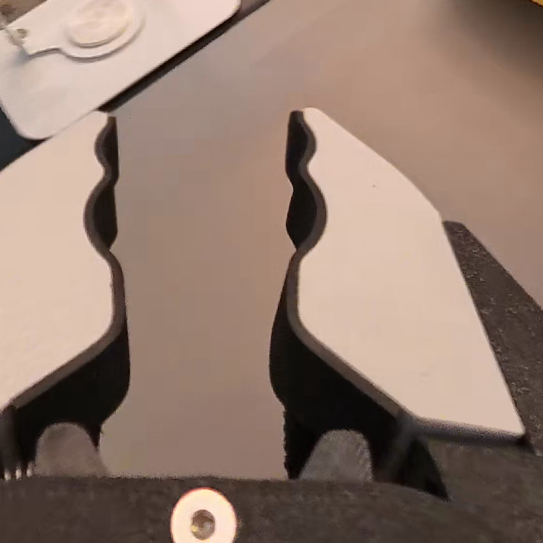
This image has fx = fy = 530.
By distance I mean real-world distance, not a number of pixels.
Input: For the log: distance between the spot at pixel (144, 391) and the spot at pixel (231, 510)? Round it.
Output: approximately 11 inches
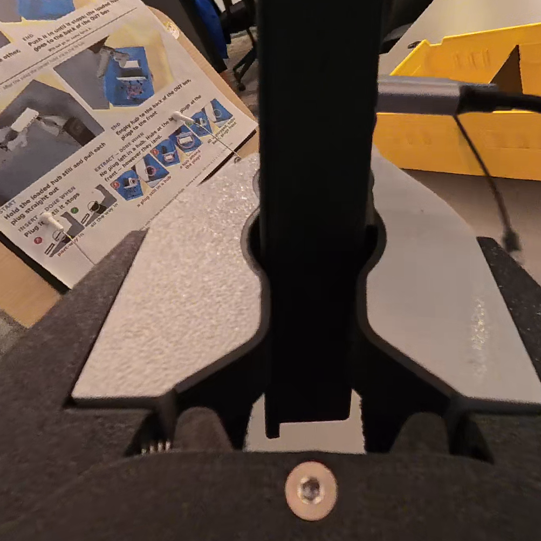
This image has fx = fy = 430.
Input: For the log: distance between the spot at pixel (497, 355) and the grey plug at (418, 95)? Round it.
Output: approximately 2 inches
